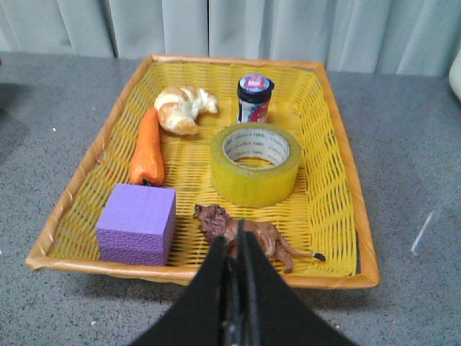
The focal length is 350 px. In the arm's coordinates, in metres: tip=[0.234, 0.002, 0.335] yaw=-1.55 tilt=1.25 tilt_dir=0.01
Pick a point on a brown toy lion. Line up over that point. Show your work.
Brown toy lion: pixel (265, 235)
Where the gripper would land: below the picture
Error right in the picture ≈ 0.031 m
Error up in the picture ≈ 0.157 m
Picture right, in the arm's axes = (cos(yaw), sin(yaw)) = (cos(-1.55), sin(-1.55)) = (0.021, -1.000)
Picture up, in the arm's axes = (-sin(yaw), cos(yaw)) = (1.000, 0.021)
Move = error right × picture right + error up × picture up = 0.031 × (0.021, -1.000) + 0.157 × (1.000, 0.021) = (0.158, -0.028) m
Goal = tip + move = (0.234, 0.002) + (0.158, -0.028) = (0.392, -0.026) m
Distance to move = √(0.158² + (-0.028)²) = 0.160 m
Already lined up (within 0.02 m)? 0.160 ≥ 0.02, so no
